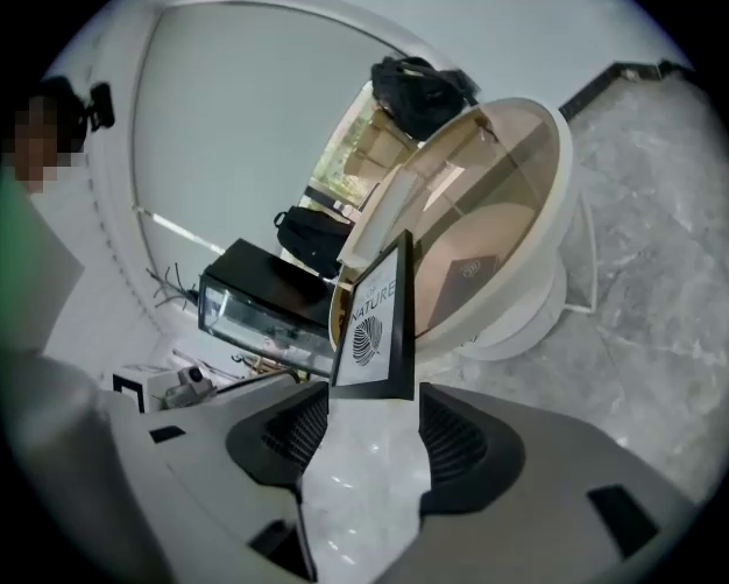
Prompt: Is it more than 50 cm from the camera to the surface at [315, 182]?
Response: Yes

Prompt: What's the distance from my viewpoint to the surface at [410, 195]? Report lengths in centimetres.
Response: 32.5 cm from the camera.

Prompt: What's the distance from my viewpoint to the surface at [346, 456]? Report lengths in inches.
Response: Looks like 32.7 in.

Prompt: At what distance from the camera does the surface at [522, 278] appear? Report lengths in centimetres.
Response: Roughly 9.0 cm from the viewpoint.

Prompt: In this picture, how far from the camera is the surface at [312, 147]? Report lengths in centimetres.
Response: 82.9 cm.

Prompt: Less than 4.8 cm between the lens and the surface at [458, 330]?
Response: No

